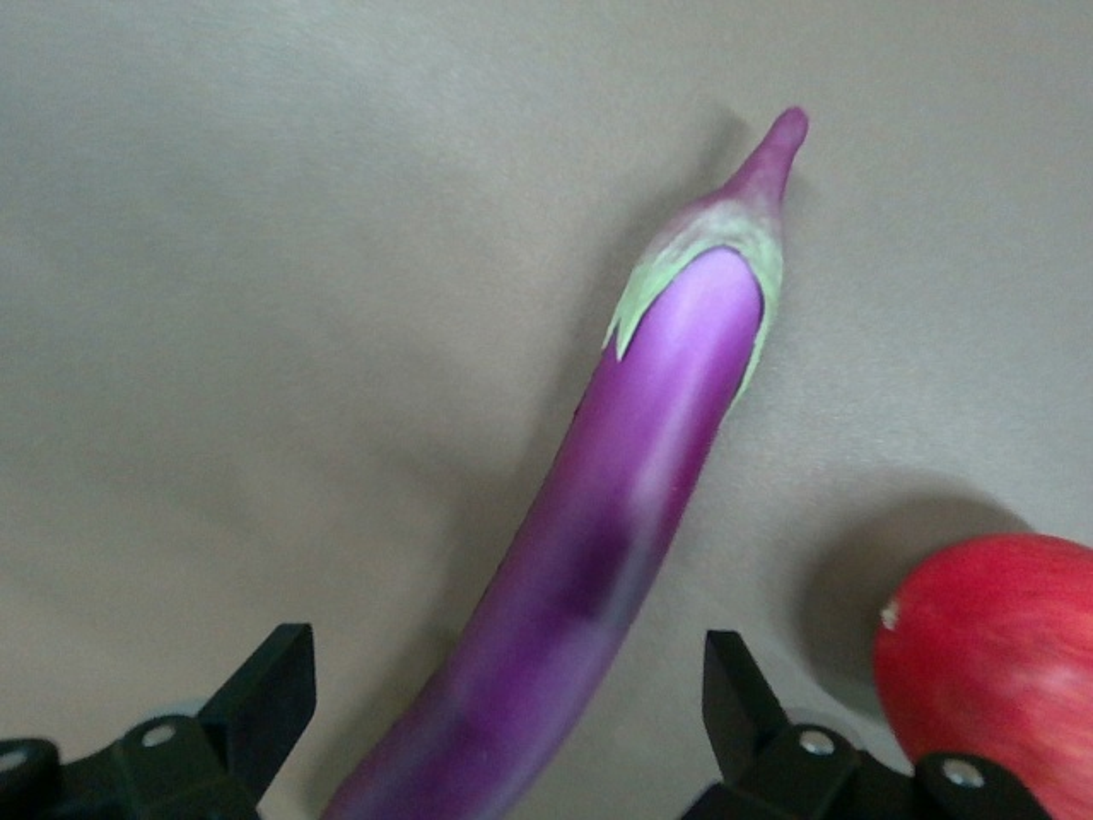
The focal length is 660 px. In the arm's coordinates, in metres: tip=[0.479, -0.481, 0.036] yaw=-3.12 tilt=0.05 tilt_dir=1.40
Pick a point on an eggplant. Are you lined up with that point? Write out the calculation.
Eggplant: at (598, 547)
Going straight down, the gripper lands at: (510, 667)
Error right in the picture ≈ 0.023 m
Error up in the picture ≈ 0.032 m
Picture right, in the arm's axes = (cos(yaw), sin(yaw)) = (cos(-3.12), sin(-3.12)) = (-1.000, -0.022)
Picture up, in the arm's axes = (-sin(yaw), cos(yaw)) = (0.022, -1.000)
Move = error right × picture right + error up × picture up = 0.023 × (-1.000, -0.022) + 0.032 × (0.022, -1.000) = (-0.022, -0.033) m
Goal = tip + move = (0.479, -0.481) + (-0.022, -0.033) = (0.457, -0.514) m
Distance to move = √((-0.022)² + (-0.033)²) = 0.040 m
Lined up (within 0.02 m)? 0.040 ≥ 0.02, so no
